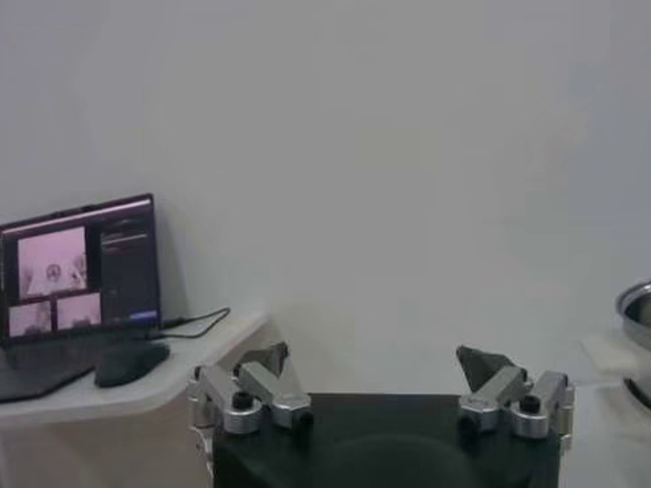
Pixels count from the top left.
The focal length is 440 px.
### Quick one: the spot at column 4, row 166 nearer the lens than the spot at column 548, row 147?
Nope

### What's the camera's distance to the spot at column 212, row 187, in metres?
0.828 m

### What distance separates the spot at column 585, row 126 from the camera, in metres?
0.655 m

